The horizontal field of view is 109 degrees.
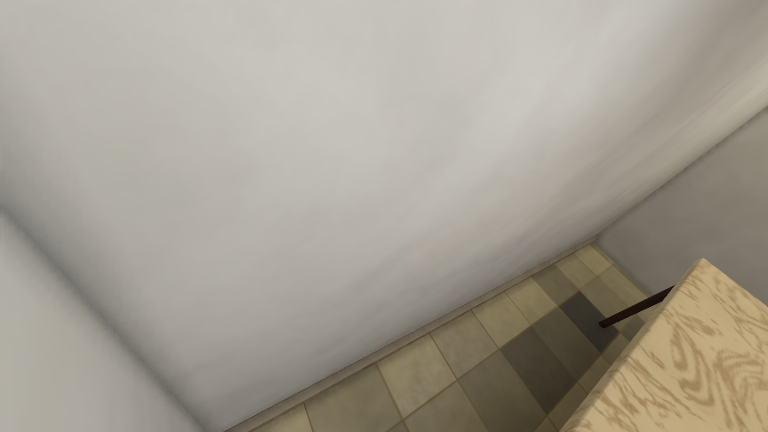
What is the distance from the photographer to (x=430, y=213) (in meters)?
0.51

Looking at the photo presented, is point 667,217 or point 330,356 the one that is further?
point 667,217

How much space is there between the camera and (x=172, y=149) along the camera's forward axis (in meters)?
0.21

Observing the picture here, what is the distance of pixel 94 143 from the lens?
0.595 feet

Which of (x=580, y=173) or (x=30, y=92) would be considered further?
(x=580, y=173)

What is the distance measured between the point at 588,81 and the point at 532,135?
108mm

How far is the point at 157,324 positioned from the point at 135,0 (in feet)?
1.20

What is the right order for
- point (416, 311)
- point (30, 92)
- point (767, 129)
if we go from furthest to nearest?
point (767, 129) > point (416, 311) > point (30, 92)

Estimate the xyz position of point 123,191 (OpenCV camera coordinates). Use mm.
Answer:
(-200, -19, 213)

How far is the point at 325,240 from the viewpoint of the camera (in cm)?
40.5

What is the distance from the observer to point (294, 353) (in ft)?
2.43

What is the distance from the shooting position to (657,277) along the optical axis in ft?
8.38

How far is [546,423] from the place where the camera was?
150.0 cm

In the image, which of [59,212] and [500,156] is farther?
[500,156]

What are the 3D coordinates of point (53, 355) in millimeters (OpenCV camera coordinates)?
(-241, 102, 203)

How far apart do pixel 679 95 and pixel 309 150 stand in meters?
1.01

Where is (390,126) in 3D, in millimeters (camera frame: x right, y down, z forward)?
(7, -97, 301)

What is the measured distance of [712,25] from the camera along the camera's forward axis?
0.52m

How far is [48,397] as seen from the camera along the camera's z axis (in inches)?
7.39

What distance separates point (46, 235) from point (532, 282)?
2528 mm

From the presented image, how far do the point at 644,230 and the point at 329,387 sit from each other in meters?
3.04

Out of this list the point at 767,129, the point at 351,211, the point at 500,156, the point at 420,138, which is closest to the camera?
the point at 420,138

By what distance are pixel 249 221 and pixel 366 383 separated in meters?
1.33
